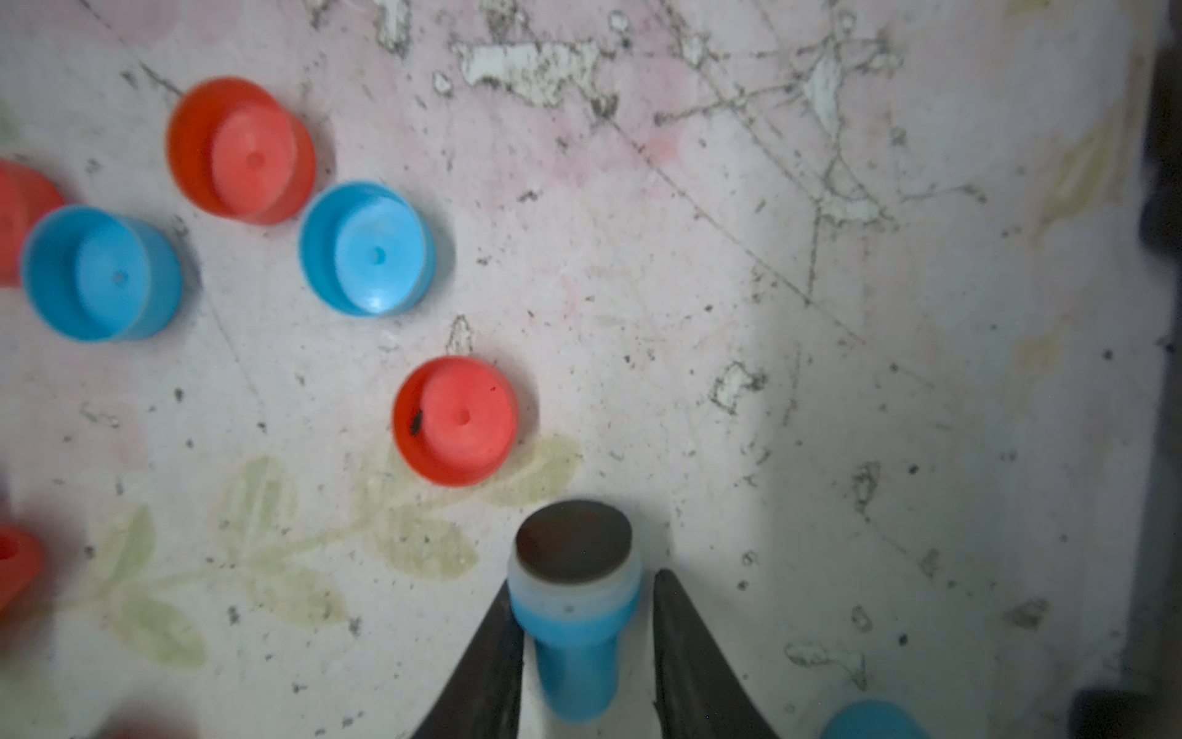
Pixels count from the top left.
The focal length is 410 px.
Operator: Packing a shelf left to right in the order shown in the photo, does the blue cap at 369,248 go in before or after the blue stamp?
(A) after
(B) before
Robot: (B) before
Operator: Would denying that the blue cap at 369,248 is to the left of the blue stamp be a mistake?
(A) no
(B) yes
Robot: (B) yes
